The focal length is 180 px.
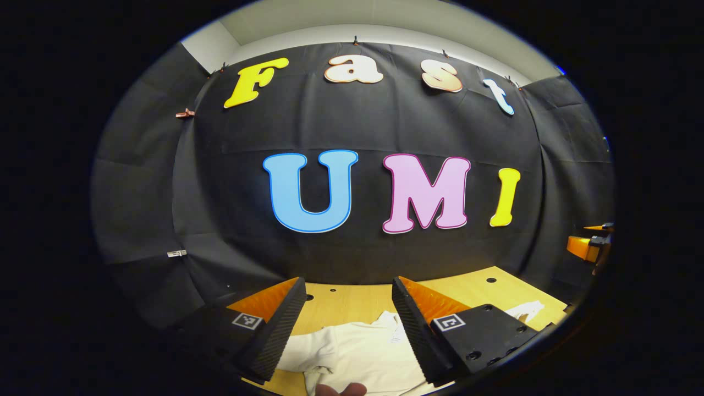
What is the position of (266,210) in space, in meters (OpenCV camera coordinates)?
(-0.311, 0.030, 0.598)

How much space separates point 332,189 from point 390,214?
22.4 cm

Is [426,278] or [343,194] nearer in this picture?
[343,194]

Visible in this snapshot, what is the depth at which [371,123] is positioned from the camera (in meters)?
0.551

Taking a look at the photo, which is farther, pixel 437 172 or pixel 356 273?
pixel 356 273

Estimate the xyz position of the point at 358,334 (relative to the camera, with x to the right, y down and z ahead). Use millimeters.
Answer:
(22, 437, 382)

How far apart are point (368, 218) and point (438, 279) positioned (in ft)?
1.632

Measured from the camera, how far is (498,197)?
0.579 metres

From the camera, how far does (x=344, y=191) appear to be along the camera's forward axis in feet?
1.912

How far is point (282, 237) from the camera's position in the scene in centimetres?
63.0

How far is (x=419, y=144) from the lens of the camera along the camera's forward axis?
1.834 ft

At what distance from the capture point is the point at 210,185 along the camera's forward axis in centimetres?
56.3

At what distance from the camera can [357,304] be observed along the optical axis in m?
0.567

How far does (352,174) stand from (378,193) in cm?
11.6

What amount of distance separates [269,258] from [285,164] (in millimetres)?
445

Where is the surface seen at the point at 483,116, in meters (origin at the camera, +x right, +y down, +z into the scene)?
(0.576, -0.427, 0.512)

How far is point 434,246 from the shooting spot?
63.5 cm

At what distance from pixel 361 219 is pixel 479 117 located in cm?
71.5

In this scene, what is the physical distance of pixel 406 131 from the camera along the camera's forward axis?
55.3 centimetres

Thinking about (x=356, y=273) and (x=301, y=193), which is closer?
(x=301, y=193)

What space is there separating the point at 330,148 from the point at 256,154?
0.911 feet
